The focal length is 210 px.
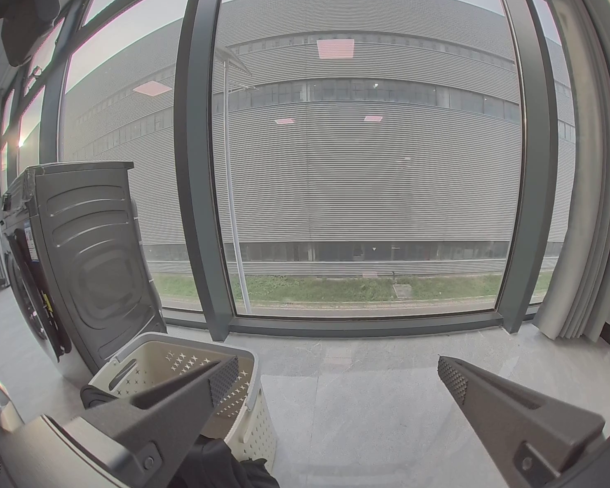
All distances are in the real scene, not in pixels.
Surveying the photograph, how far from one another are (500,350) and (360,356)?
0.67 m

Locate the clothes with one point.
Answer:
[221,478]

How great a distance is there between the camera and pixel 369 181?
818mm

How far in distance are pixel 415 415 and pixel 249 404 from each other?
563 millimetres

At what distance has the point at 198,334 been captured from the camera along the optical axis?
1020mm

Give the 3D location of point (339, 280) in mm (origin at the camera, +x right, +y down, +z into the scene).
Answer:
(157, 168, 957)

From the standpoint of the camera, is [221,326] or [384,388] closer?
[384,388]

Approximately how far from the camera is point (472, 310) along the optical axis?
0.90m

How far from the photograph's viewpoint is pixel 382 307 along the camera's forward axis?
96.7cm

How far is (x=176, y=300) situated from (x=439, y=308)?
143.9cm

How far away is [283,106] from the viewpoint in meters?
0.78

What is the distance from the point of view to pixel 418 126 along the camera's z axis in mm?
722

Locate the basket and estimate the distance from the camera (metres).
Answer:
[159,362], 0.501 metres

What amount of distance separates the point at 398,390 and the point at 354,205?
0.73 meters

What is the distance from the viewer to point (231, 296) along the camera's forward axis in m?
1.05

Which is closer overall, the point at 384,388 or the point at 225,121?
the point at 384,388

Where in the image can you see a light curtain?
(587, 207)

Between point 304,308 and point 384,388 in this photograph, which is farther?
point 304,308

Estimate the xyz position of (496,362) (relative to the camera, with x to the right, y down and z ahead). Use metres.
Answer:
(0.789, 0.504, 0.607)

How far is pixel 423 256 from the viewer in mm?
868
